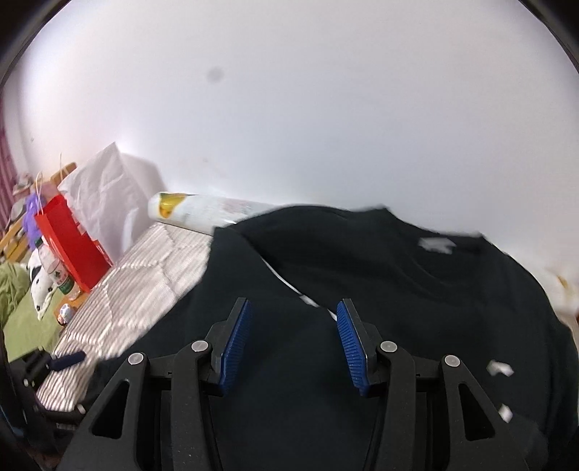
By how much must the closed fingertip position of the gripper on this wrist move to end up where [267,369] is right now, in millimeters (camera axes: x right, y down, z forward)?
(-24, 67, 48)

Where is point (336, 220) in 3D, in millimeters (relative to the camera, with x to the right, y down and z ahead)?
(49, -34, 253)

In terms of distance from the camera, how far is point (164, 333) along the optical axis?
0.199m

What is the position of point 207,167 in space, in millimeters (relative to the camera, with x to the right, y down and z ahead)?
(-135, -129, 319)

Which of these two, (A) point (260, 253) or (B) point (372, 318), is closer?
(B) point (372, 318)

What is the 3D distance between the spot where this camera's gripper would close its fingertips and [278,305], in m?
0.090

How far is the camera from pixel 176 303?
8.79 inches

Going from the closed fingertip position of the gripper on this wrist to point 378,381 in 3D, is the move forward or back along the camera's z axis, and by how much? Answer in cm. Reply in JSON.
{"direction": "back", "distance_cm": 6.4}

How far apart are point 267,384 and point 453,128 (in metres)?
0.315

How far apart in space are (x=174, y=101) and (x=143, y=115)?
9.1 centimetres

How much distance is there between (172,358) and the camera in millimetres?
72

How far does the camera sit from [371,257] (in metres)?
0.239

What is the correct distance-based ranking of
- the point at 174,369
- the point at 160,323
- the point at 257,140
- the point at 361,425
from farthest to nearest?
the point at 257,140
the point at 160,323
the point at 361,425
the point at 174,369

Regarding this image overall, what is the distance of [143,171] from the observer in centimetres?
35.3

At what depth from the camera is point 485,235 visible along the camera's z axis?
0.227 m

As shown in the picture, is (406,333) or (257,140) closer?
(406,333)

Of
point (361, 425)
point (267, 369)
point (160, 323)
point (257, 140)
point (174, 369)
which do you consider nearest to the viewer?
point (174, 369)

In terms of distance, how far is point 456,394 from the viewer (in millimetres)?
49

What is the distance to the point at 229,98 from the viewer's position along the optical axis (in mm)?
235

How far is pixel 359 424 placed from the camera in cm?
13.8

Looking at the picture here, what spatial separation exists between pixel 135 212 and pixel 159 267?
175 mm

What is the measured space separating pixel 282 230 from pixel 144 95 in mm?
341

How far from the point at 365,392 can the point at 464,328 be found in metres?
0.222

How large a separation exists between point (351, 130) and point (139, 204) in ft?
1.297

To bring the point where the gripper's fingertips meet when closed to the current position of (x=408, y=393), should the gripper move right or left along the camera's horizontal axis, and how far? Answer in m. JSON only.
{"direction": "right", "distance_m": 0.034}

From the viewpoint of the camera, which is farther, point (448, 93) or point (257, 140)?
point (257, 140)

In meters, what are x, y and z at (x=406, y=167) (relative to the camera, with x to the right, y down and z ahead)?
(0.130, -0.095, 0.225)
